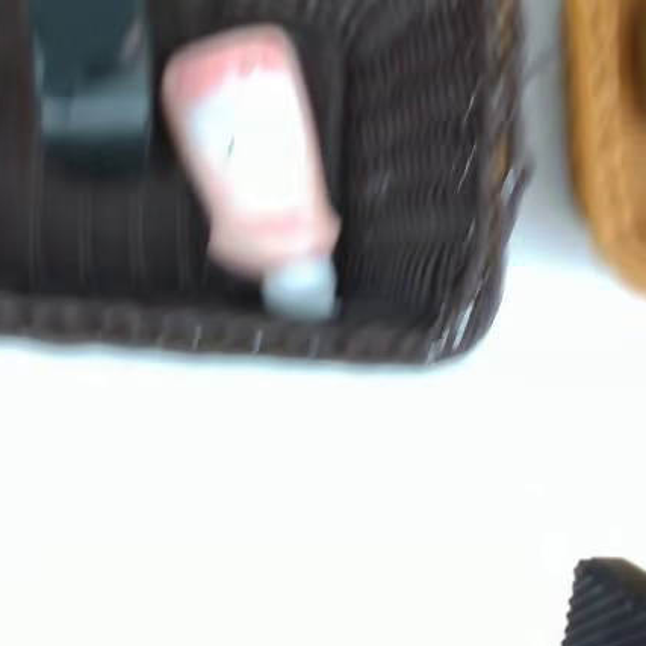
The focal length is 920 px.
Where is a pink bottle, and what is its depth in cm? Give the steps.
Pixel: (248, 153)
Edge pixels: (197, 194), (322, 163)
Apparent size = √((322 − 197)² + (194 − 163)²) = 129 px
Physical size ≈ 5.0 cm
Distance from the camera = focal length × physical size ÷ apparent size = 920 × 5.0 ÷ 129 = 35.7 cm
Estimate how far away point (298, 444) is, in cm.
39.5
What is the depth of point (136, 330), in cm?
28.7
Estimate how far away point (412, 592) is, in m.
0.400
